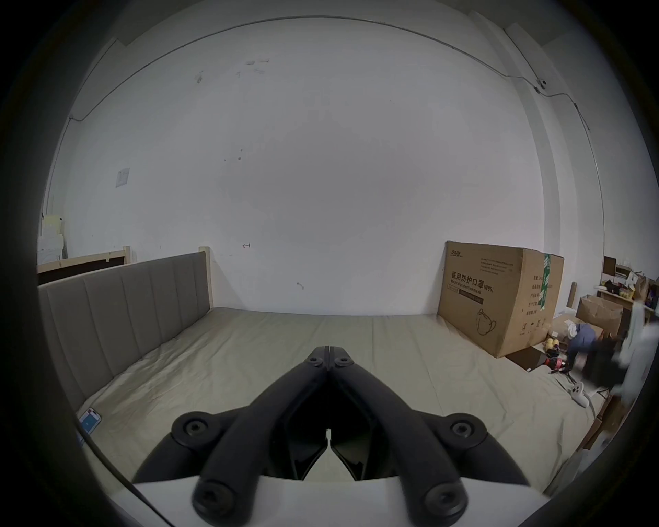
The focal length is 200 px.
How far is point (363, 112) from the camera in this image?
987 mm

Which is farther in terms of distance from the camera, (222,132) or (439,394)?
(222,132)

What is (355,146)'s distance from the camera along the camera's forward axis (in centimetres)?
102.3

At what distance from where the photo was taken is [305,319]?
1.04 meters

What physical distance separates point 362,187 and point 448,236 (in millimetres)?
647

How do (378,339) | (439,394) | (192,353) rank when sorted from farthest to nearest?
(378,339)
(192,353)
(439,394)

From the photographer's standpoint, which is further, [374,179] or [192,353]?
[374,179]

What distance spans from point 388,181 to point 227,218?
99.0 cm

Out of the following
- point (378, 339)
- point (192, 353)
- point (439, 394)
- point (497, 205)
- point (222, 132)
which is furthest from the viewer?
point (497, 205)

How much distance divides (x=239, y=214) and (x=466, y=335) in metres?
1.47

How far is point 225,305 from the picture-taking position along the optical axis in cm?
113.1

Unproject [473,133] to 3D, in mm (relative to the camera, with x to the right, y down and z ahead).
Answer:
(1108, -1010, 997)

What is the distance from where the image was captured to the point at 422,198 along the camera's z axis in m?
1.08

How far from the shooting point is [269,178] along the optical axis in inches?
40.75

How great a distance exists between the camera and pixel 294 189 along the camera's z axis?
3.449 ft

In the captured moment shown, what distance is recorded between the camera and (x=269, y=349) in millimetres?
714

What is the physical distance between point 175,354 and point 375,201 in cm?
124.4

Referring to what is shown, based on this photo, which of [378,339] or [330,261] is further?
[330,261]

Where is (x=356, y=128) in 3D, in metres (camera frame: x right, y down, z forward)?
(0.160, -0.839, 1.004)

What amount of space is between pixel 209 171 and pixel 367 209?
3.397ft

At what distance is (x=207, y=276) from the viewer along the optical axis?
1050mm

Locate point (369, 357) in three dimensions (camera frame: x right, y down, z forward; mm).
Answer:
(157, 369, 702)

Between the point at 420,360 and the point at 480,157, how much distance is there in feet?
4.80
